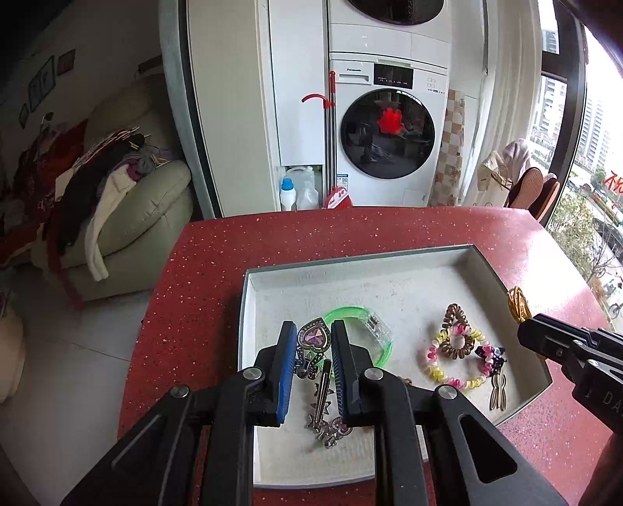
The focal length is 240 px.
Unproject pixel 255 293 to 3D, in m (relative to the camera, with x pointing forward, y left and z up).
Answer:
(0.267, 0.067, -0.031)

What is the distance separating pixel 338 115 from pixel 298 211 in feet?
2.78

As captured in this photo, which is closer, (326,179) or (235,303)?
(235,303)

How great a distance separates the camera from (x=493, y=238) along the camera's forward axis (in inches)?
13.11

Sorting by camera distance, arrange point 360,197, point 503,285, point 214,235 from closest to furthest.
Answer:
point 503,285 < point 214,235 < point 360,197

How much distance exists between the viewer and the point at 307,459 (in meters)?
0.15

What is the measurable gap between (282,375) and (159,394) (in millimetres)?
205

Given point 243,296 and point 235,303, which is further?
point 235,303

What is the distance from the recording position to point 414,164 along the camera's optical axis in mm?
1122

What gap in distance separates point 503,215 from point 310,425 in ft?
1.69

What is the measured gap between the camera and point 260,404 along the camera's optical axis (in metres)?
0.07

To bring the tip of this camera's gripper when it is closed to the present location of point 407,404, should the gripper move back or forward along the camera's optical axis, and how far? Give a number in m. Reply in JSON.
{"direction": "back", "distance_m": 0.071}

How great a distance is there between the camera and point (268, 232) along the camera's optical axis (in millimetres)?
357

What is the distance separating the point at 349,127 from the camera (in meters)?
1.00

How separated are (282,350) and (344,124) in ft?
3.78

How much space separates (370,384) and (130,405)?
0.853 feet

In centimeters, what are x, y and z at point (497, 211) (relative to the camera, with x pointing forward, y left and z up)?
(39.0, -38.6, 11.5)

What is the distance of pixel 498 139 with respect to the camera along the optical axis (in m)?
0.80

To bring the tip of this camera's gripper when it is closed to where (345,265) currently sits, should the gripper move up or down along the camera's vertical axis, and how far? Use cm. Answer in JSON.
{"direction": "up", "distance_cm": 3.5}

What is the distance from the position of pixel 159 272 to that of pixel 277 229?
696 mm

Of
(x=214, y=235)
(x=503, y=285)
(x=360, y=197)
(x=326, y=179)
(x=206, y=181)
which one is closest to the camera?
(x=503, y=285)

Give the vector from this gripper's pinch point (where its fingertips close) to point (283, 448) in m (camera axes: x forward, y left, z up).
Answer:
(0.023, 0.025, -0.113)

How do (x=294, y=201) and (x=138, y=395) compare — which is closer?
(x=138, y=395)

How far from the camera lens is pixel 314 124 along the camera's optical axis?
3.368ft

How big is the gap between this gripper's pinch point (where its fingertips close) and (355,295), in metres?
0.14

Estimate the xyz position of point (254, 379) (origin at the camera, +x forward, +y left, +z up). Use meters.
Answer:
(0.072, 0.020, -0.038)

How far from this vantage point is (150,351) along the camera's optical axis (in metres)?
0.22
